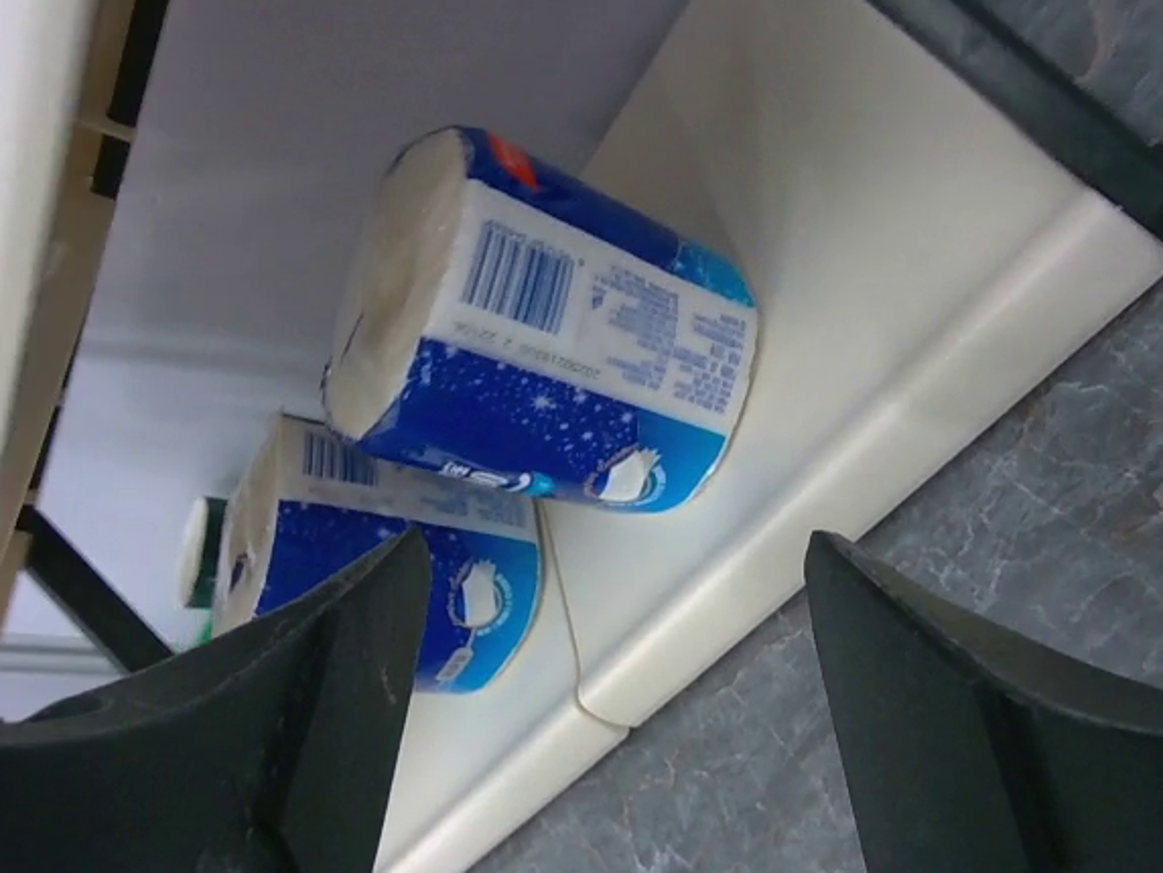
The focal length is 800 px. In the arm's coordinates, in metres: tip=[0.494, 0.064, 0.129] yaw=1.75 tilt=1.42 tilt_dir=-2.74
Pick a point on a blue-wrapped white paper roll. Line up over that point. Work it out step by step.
Blue-wrapped white paper roll: at (540, 344)
Spot straight below the gripper: (905, 609)
Offset right in the image ≈ -0.045 m
Offset up in the image ≈ 0.070 m
Image right, in the arm's axes = (cos(yaw), sin(yaw)) = (cos(1.75), sin(1.75)) = (-0.178, 0.984)
Image up, in the arm's axes = (-sin(yaw), cos(yaw)) = (-0.984, -0.178)
Move = offset right × image right + offset up × image up = -0.045 × (-0.178, 0.984) + 0.070 × (-0.984, -0.178) = (-0.061, -0.057) m
Goal = tip + move = (0.494, 0.064) + (-0.061, -0.057) = (0.433, 0.007) m
Length of the move = √((-0.061)² + (-0.057)²) = 0.083 m
Lined up before the move (within 0.02 m)? 0.083 ≥ 0.02, so no
